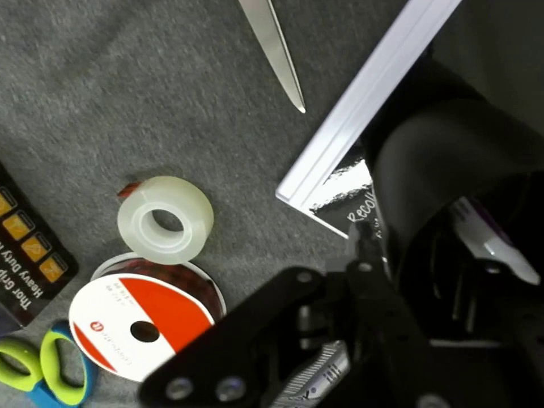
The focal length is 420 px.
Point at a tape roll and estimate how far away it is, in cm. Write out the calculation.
Location: (164, 193)
Edge pixels: (125, 199), (206, 240)
Span in pixels = √((206 - 125)² + (240 - 199)²) = 91 px
Actual span ≈ 5.3 cm
Distance = focal length · actual span / span in pixels = 420 · 5.3 / 91 = 24.5 cm
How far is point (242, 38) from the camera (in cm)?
22.4
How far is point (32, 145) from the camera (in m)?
0.253
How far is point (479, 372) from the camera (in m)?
0.087
